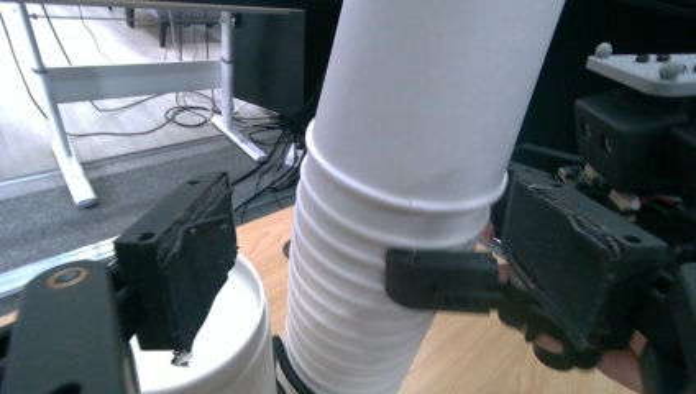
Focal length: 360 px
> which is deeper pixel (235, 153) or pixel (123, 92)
That would be pixel (235, 153).
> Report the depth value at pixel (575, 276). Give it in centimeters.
I'd estimate 7.6 cm.
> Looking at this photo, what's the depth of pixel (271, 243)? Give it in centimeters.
Somewhere near 48.2 cm.
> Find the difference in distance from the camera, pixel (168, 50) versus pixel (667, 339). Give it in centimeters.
Depth difference is 266.3 cm.
